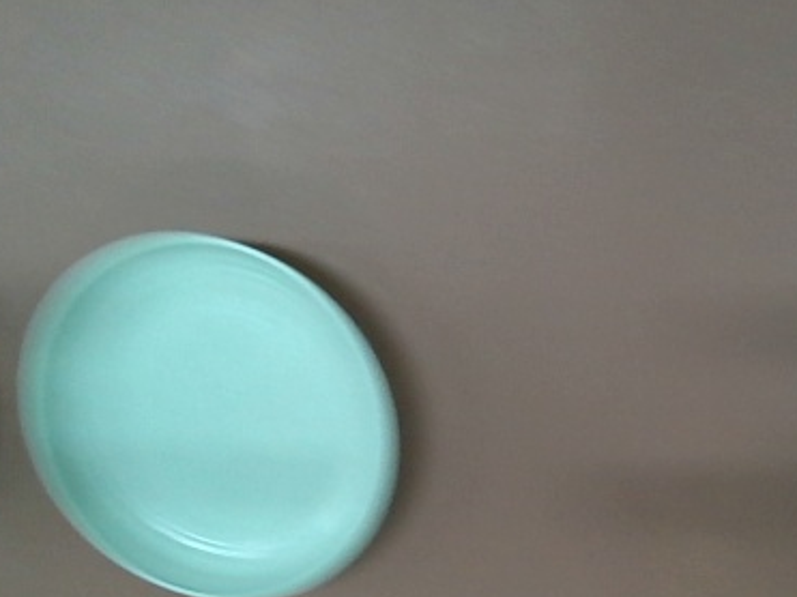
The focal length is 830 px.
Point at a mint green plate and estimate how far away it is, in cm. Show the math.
Location: (209, 421)
Endpoints: (26, 340), (390, 495)
Span in pixels = √((390 - 26)² + (495 - 340)²) = 396 px
Actual span ≈ 20.5 cm
Depth = focal length × actual span / span in pixels = 830 × 20.5 / 396 = 43.0 cm
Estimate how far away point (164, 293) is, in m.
0.429
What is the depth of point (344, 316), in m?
0.410
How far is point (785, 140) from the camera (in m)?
0.384
